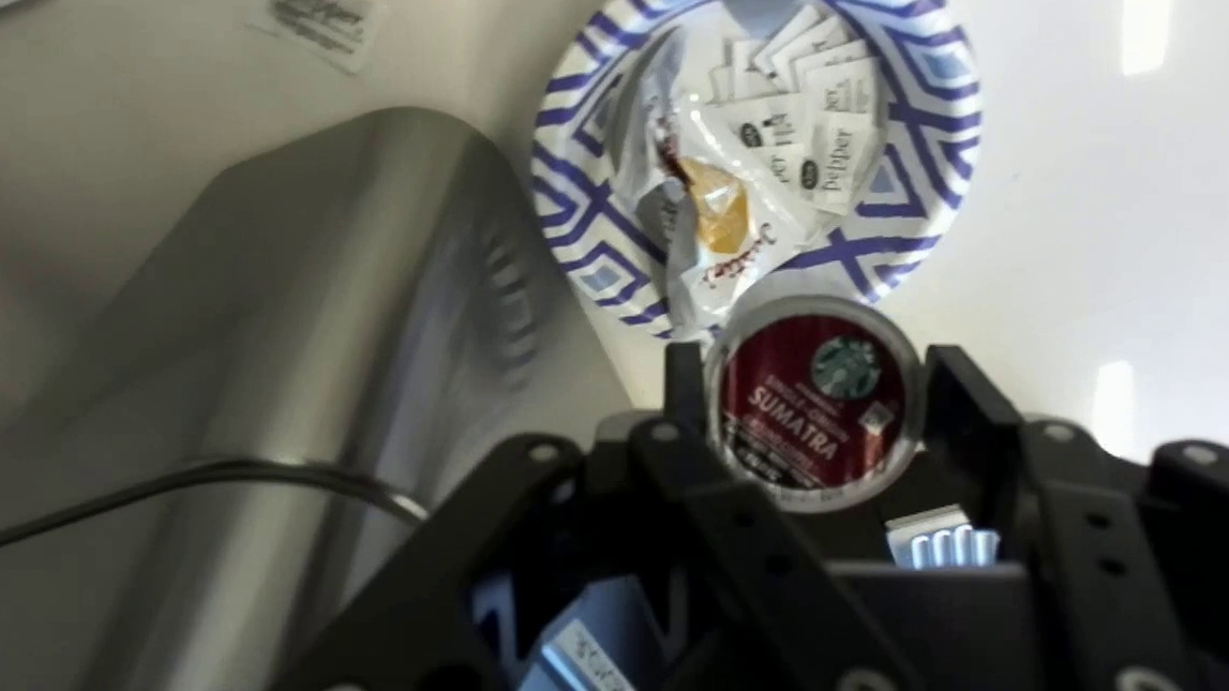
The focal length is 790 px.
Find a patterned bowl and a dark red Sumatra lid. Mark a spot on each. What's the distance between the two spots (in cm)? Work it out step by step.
Patterned bowl: pixel (941, 145), depth: about 26.5 cm
Dark red Sumatra lid: pixel (815, 401), depth: about 15.7 cm
Difference across the image: about 9.7 cm
Depth difference = 26.5 - 15.7 = 10.8 cm
Total distance = sqrt(difference across the image^2 + depth difference^2) = sqrt(9.7^2 + 10.8^2) = 14.5 cm
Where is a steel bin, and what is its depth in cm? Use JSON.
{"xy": [265, 347], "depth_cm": 17.9}
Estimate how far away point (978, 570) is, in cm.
9.7
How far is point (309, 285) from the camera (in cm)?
19.7
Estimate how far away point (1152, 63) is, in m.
0.289
